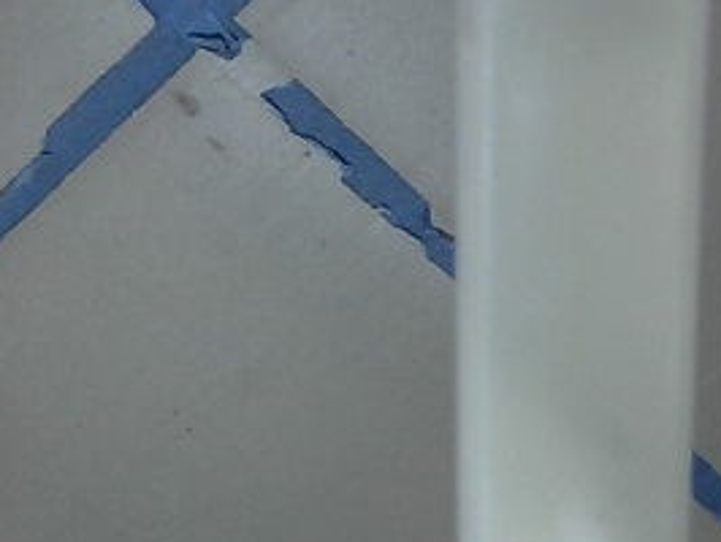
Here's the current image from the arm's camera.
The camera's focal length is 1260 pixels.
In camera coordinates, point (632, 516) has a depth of 12.3 centimetres.
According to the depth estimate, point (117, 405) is 30.9 centimetres from the camera.
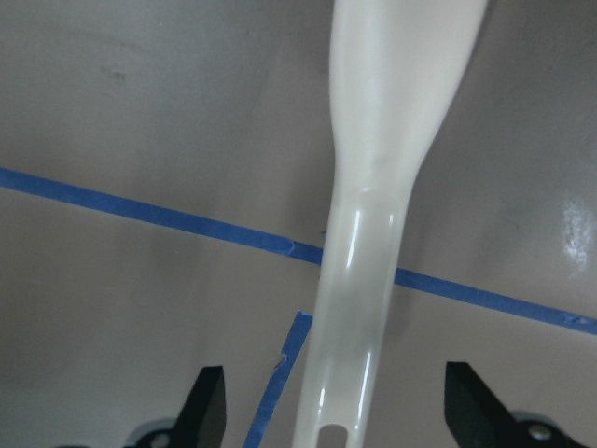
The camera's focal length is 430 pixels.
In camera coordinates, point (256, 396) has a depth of 26.3 centimetres.
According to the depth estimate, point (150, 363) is 25.0 centimetres from the camera.
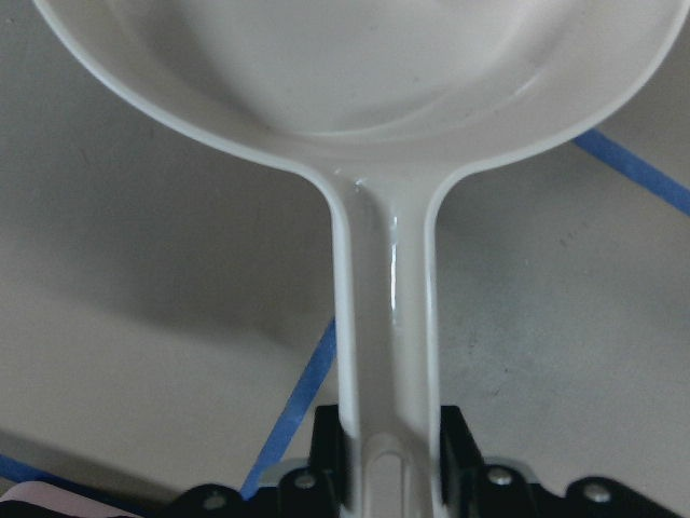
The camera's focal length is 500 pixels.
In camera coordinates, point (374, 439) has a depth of 14.2 centimetres.
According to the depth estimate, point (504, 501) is 10.5 centimetres from the camera.
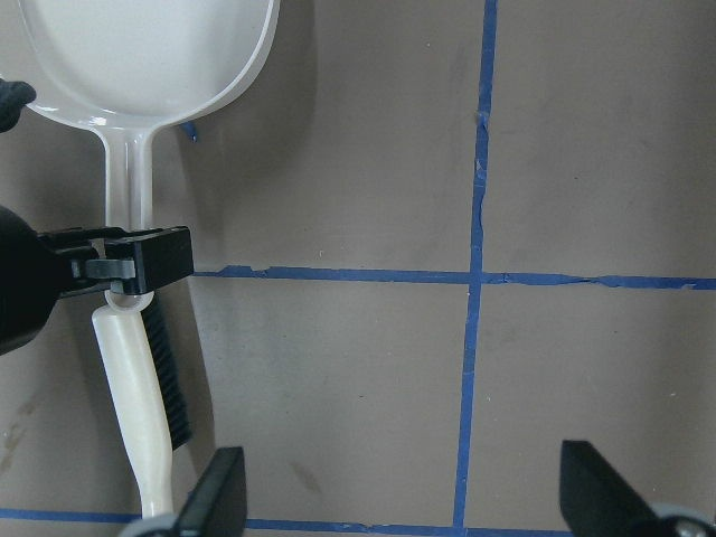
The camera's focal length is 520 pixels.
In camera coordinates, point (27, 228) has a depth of 24.4 centimetres.
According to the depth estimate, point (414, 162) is 42.4 centimetres from the camera.
